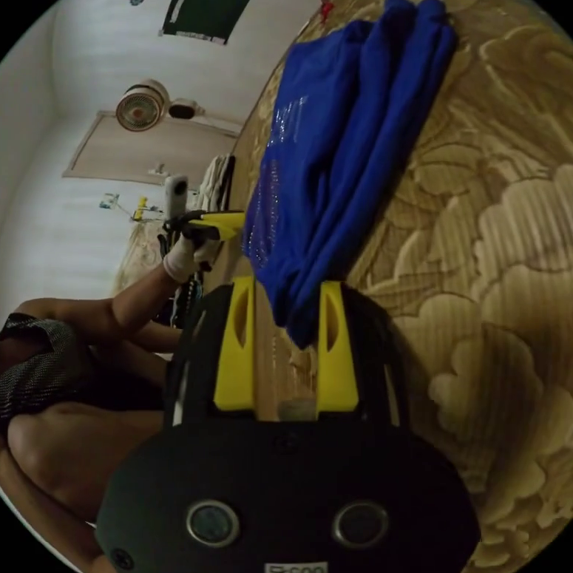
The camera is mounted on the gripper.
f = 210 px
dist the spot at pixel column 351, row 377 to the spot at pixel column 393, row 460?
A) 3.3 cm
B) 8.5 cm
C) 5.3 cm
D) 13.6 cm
A) 3.3 cm
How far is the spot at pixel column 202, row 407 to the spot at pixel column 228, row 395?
0.9 cm.
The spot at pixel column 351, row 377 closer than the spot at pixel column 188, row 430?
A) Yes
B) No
B) No
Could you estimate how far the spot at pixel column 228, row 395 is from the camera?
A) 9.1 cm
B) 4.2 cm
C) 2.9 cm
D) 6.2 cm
D) 6.2 cm
